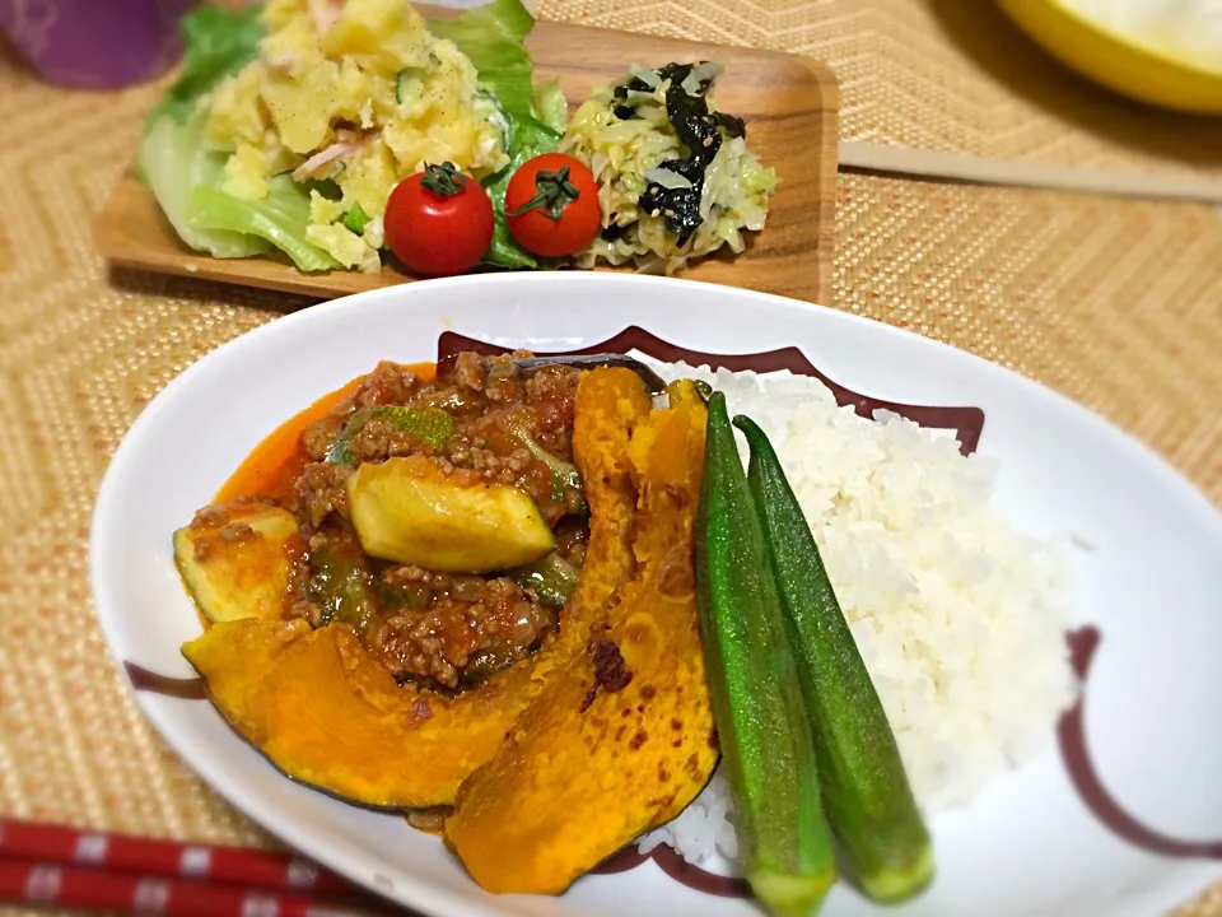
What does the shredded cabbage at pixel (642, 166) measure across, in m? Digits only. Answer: 0.055
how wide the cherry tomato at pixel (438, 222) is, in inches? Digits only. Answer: 1.0
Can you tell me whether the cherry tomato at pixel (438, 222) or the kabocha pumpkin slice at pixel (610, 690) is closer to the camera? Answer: kabocha pumpkin slice
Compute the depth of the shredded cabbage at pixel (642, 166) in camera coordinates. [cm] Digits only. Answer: 29.8
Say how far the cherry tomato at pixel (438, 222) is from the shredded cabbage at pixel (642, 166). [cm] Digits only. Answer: 5.7
